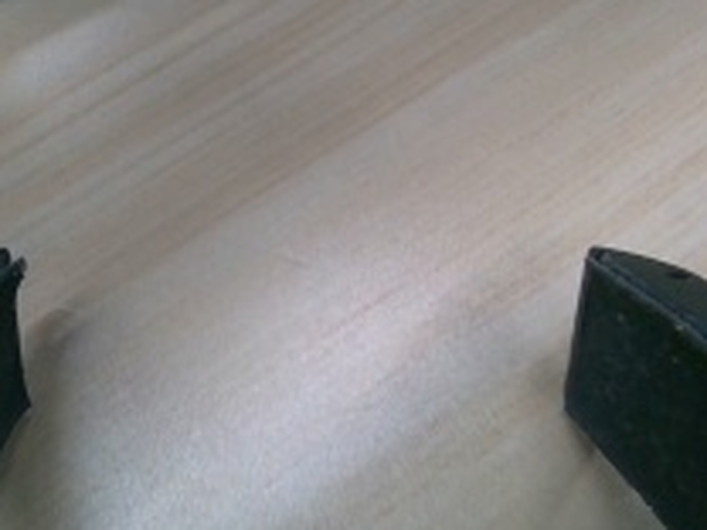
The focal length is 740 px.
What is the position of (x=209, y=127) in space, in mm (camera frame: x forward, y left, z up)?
(123, 25, 24)

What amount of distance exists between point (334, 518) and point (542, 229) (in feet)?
0.19

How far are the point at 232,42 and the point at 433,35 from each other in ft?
0.12

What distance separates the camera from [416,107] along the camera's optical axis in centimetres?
13.2

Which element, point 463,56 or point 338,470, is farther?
point 463,56

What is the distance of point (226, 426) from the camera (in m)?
0.10

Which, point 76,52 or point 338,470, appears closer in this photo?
point 338,470

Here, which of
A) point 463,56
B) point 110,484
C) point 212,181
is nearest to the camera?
point 110,484

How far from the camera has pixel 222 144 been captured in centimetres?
12.2

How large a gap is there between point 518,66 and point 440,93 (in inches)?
0.65

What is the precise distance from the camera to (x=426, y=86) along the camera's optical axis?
134mm

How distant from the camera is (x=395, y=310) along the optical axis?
0.11 m

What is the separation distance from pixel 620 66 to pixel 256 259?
7.8 cm

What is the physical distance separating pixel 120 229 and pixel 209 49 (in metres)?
0.04

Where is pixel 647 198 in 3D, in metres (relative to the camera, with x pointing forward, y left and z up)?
(0.130, -0.047, 0.011)

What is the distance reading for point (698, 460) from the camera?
78mm

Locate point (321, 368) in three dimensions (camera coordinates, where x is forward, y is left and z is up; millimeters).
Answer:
(108, 5, -15)

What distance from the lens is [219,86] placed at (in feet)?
0.42

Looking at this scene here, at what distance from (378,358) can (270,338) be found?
0.02 metres

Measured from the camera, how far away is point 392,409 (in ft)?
0.35

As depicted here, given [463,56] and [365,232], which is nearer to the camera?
[365,232]

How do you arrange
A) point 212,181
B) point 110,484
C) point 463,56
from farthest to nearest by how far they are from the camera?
1. point 463,56
2. point 212,181
3. point 110,484

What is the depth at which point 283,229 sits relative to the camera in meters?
0.12
